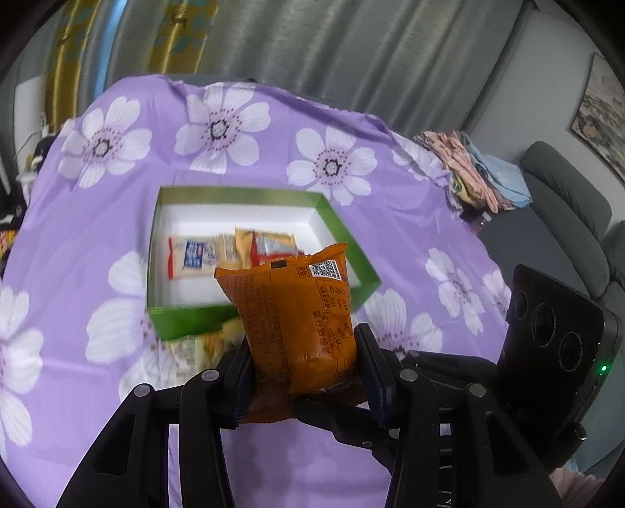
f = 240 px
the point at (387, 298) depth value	38.7 centimeters
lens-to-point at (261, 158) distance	52.3 centimeters
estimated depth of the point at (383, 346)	31.8 centimeters
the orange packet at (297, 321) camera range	9.8 centimeters
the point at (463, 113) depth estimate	99.6 centimeters
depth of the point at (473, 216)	74.8 centimeters
